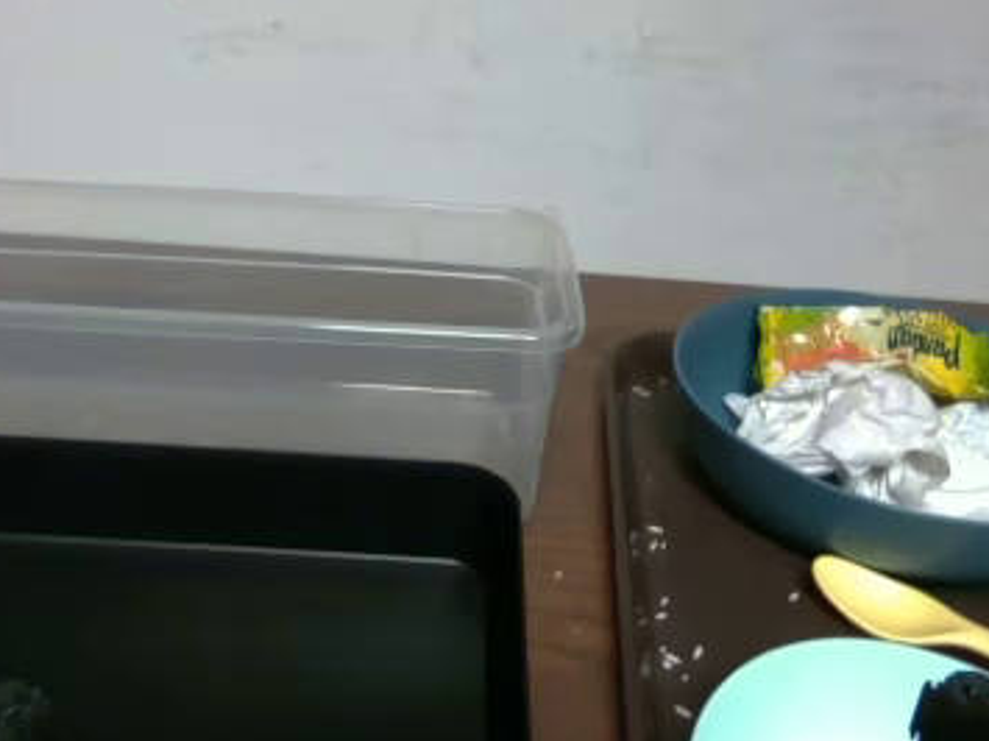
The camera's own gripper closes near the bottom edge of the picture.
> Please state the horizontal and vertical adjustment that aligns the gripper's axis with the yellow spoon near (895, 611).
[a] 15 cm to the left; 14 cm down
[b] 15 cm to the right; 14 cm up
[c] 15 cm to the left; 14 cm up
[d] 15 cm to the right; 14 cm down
[d] 15 cm to the right; 14 cm down
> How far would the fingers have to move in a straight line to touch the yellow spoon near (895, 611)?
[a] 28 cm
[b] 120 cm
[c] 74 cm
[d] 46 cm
[a] 28 cm
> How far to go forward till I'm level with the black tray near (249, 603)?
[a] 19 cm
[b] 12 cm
[a] 19 cm
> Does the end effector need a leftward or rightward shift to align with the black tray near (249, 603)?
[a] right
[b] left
[b] left
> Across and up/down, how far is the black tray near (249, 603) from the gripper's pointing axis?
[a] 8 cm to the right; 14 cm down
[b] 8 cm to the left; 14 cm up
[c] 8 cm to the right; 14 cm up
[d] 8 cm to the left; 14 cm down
[d] 8 cm to the left; 14 cm down
